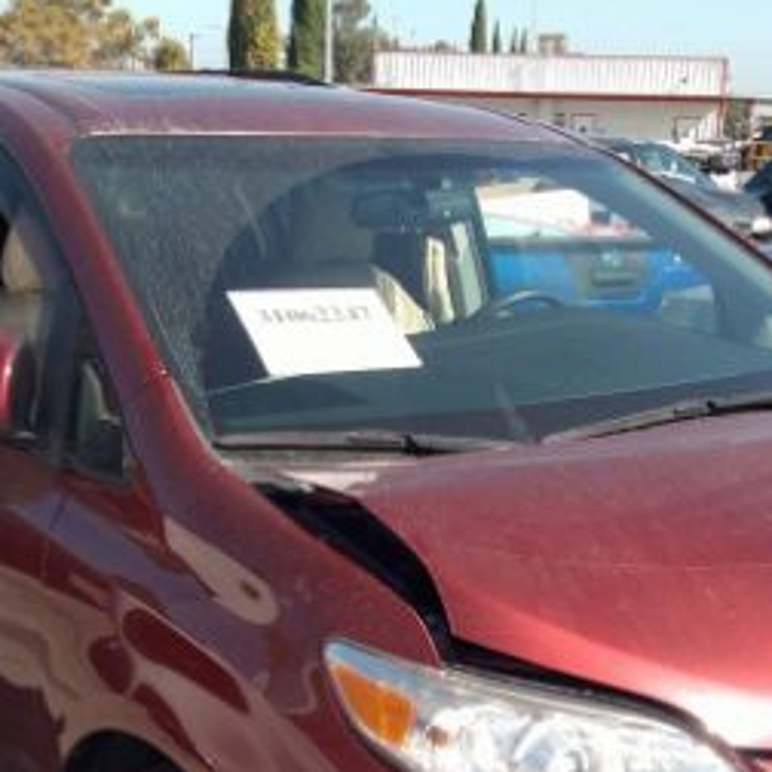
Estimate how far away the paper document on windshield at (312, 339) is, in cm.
275.2
